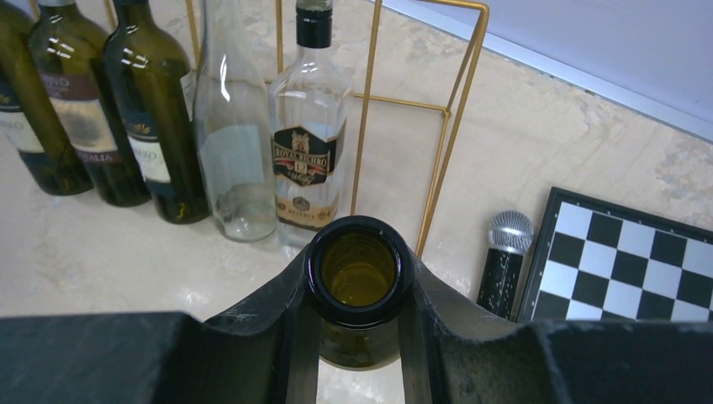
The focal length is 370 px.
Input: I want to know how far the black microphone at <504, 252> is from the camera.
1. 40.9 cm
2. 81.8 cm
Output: 1. 40.9 cm
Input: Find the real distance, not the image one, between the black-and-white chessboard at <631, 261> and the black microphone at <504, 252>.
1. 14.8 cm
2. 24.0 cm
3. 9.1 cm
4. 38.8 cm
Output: 1. 14.8 cm
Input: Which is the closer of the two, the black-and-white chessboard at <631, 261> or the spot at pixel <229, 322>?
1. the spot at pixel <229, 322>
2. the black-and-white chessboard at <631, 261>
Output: 1. the spot at pixel <229, 322>
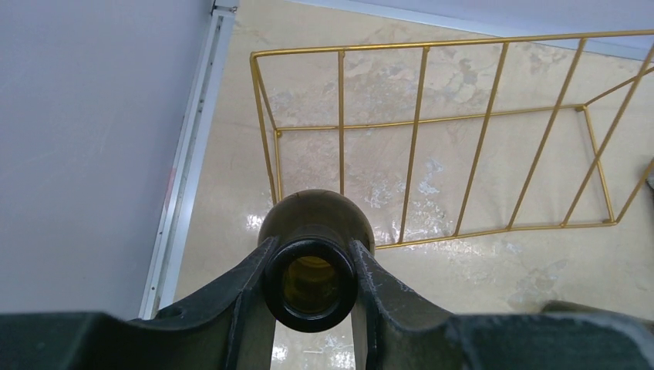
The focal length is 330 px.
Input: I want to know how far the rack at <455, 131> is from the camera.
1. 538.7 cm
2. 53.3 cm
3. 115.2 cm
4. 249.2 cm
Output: 2. 53.3 cm
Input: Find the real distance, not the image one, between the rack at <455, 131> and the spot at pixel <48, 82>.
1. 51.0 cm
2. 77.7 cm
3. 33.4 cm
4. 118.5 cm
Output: 1. 51.0 cm
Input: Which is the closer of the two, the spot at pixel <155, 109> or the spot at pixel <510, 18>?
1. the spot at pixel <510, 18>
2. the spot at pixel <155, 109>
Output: 2. the spot at pixel <155, 109>
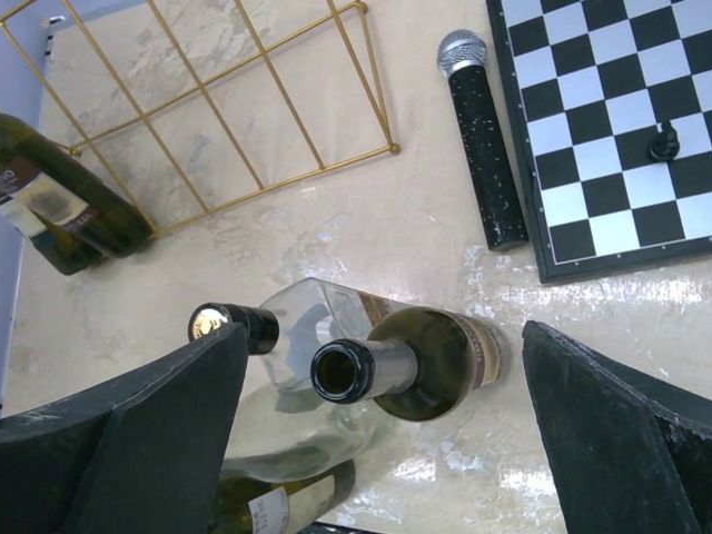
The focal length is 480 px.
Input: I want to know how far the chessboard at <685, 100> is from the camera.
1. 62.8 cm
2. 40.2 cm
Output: 2. 40.2 cm
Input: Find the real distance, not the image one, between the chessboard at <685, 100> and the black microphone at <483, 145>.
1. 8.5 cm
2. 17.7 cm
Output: 2. 17.7 cm
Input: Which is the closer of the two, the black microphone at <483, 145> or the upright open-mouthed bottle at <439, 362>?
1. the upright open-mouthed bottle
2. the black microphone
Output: 1. the upright open-mouthed bottle
